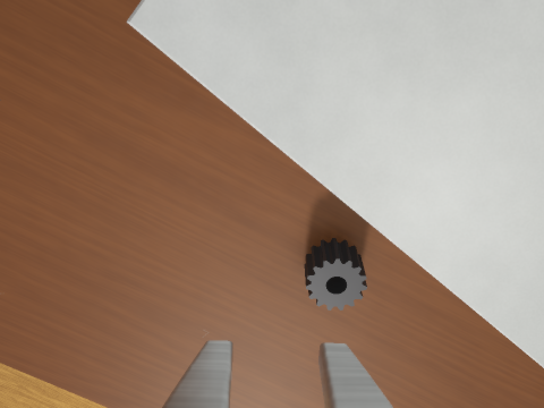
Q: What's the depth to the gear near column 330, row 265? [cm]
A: Roughly 22.4 centimeters.
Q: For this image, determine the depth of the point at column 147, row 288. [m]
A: 0.251 meters from the camera.
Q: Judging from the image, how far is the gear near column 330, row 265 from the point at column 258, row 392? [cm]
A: My estimate is 9.2 centimeters.
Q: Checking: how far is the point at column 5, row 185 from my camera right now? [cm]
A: Estimated at 23.1 centimeters.
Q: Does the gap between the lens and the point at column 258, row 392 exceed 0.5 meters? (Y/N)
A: N.
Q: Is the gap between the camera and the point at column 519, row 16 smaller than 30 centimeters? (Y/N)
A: Y.
